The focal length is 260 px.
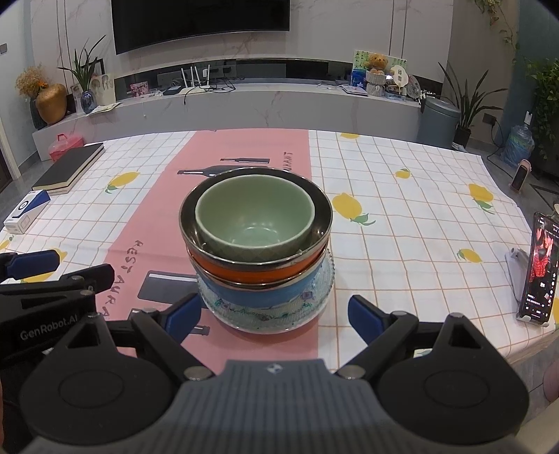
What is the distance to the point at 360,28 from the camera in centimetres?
124.1

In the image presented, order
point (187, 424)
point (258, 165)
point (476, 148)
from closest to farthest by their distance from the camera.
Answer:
point (187, 424) → point (258, 165) → point (476, 148)

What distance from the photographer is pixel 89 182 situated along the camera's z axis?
479 mm

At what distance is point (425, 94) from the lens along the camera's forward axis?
1.401 m

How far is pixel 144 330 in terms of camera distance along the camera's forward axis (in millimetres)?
73

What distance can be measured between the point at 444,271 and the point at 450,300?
0.049m

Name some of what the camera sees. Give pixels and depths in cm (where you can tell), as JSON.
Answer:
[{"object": "pale green ceramic bowl", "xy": [255, 218], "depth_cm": 24.1}, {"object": "orange steel-rimmed bowl", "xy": [259, 271], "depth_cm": 17.8}, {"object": "blue bowl", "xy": [252, 292], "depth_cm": 19.2}, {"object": "patterned glass plate", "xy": [273, 320]}]

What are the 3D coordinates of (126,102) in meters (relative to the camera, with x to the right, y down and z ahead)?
(-1.053, -0.939, 1.458)

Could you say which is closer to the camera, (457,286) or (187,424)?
(187,424)

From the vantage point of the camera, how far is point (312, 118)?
59.02 inches

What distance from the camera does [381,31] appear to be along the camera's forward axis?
4.047ft

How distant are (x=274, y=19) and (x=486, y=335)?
1.729 meters

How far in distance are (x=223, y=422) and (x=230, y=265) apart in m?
0.138

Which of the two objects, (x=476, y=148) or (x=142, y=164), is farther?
(x=476, y=148)

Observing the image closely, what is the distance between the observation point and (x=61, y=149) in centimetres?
138.6

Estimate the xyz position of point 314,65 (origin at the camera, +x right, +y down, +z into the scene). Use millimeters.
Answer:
(266, -1162, 1500)

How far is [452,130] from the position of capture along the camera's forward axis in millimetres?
1222

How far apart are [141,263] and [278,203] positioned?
207 millimetres
